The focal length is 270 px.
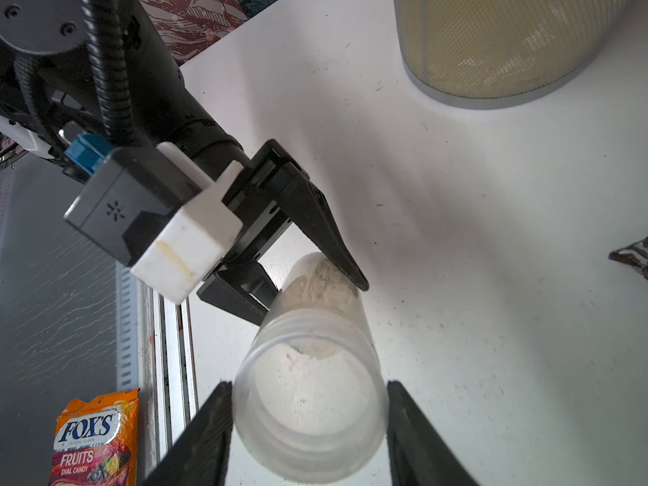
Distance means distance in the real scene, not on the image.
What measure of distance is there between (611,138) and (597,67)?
7.9 centimetres

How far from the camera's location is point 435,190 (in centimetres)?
31.4

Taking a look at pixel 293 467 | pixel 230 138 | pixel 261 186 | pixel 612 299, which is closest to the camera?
pixel 293 467

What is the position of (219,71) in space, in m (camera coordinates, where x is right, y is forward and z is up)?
(-0.194, 0.489, 0.295)

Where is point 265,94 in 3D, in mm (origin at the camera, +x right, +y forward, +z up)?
(-96, 436, 225)

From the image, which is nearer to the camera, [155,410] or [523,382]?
[523,382]

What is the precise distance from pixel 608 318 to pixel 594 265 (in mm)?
42

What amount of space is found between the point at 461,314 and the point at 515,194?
0.129m

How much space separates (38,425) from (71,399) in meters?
0.071

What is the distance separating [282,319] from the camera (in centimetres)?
10.3

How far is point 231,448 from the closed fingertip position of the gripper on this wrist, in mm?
285

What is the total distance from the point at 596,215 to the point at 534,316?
106 millimetres

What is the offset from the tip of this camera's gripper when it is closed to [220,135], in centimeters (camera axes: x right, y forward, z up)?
(-6.9, 9.1, 12.0)

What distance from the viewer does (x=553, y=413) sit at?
0.237 m

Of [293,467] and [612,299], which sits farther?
[612,299]

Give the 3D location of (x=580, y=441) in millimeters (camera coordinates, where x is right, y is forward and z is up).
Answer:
(202, 229, -146)

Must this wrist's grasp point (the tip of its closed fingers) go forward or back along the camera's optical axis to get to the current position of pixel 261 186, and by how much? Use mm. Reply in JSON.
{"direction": "forward", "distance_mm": 67}

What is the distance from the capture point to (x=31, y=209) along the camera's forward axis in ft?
1.815

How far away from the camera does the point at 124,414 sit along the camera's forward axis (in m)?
0.328

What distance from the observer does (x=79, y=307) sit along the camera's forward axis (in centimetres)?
43.3

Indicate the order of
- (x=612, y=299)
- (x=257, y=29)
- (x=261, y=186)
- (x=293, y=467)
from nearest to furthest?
(x=293, y=467)
(x=261, y=186)
(x=612, y=299)
(x=257, y=29)

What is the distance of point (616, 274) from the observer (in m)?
0.250

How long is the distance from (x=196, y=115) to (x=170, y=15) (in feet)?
1.702

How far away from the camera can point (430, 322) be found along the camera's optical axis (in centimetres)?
28.1

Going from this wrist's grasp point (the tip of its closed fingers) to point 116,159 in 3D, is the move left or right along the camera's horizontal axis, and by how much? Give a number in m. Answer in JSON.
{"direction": "left", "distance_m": 0.059}

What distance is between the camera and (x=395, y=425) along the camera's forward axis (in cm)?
8.4

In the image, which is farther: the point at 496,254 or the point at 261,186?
the point at 496,254
